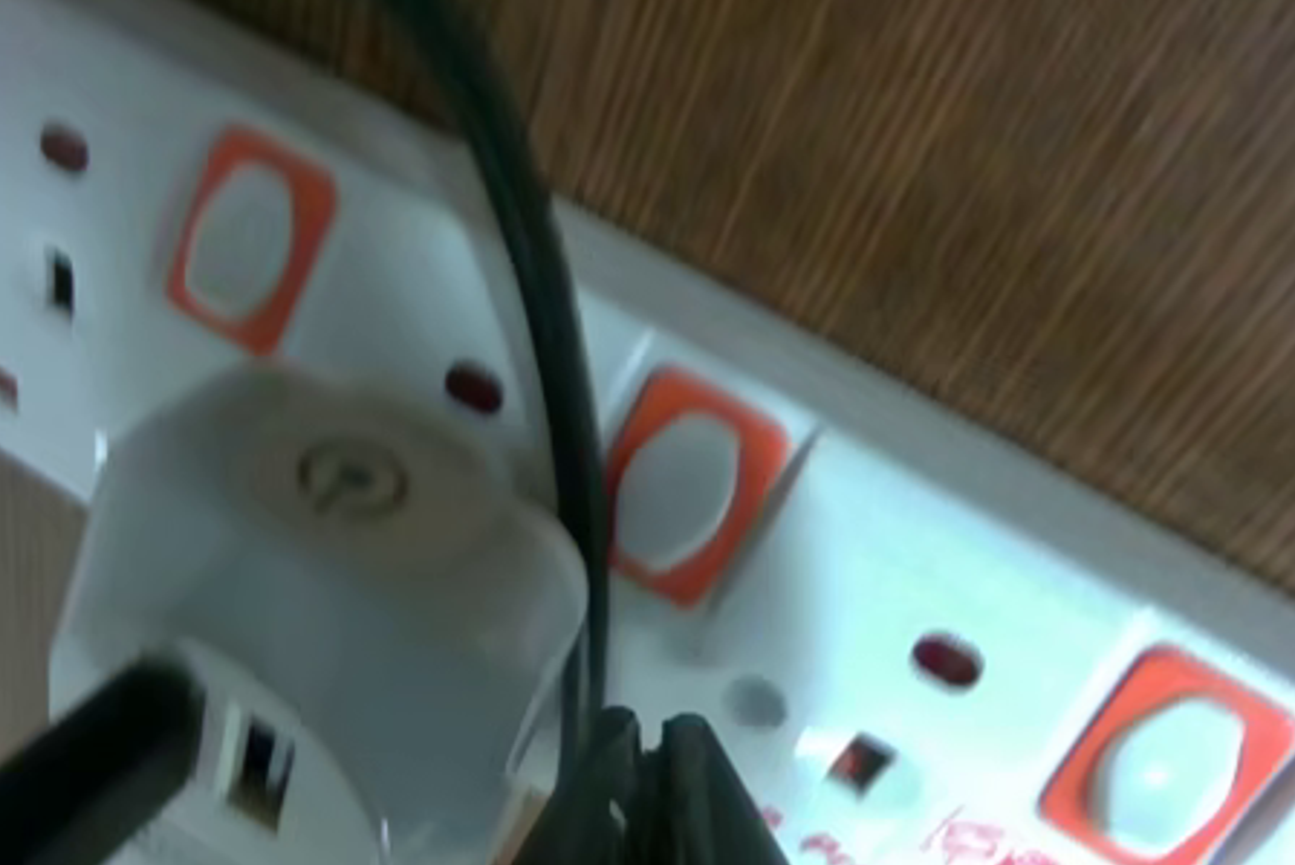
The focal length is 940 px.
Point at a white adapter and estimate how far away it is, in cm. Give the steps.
Pixel: (319, 556)
Endpoints: (67, 606), (527, 732)
Apparent span = sqrt((527 - 67)^2 + (732 - 606)^2) = 477 px
True span: about 4.1 cm
Distance from the camera = focal length * true span / apparent span = 940 * 4.1 / 477 = 8.1 cm
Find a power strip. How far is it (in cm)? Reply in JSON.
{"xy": [923, 620], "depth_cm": 9.1}
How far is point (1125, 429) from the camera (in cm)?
10.1
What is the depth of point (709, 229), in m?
0.107
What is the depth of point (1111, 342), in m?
0.097
